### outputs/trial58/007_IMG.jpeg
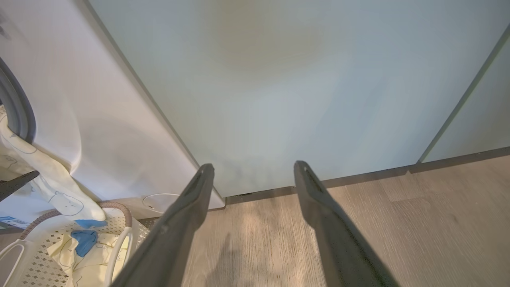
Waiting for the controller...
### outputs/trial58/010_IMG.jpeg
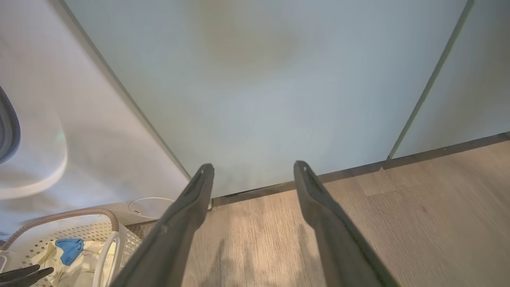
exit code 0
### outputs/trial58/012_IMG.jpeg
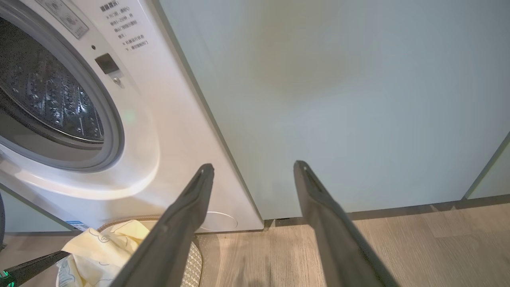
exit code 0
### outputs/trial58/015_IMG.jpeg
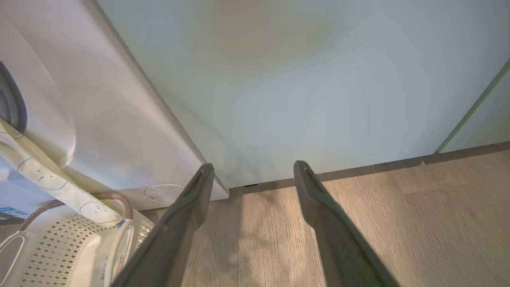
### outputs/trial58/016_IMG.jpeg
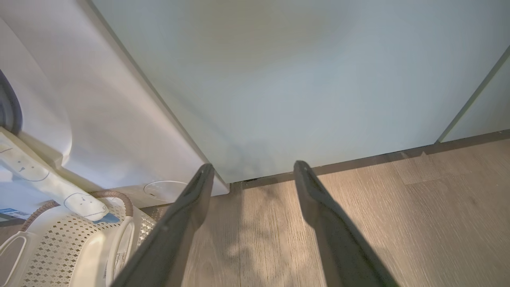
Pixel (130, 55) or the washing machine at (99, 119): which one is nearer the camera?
pixel (130, 55)
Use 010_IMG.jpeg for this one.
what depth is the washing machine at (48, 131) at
25.7 cm
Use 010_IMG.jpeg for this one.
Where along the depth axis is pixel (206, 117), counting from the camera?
26.6 cm
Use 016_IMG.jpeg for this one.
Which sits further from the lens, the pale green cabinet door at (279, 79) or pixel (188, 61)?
the pale green cabinet door at (279, 79)
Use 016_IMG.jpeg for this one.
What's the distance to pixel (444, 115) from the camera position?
29.9 cm
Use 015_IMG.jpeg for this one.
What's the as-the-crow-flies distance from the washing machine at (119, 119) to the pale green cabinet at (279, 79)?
19.9 cm
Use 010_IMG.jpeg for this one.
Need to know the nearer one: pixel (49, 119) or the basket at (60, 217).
pixel (49, 119)
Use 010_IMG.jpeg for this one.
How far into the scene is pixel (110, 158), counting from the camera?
29.5 cm
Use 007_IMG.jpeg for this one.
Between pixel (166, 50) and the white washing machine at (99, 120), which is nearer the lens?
pixel (166, 50)
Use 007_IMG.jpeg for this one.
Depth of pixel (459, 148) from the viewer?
37.7 cm
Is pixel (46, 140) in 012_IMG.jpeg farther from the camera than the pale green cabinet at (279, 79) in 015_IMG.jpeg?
yes
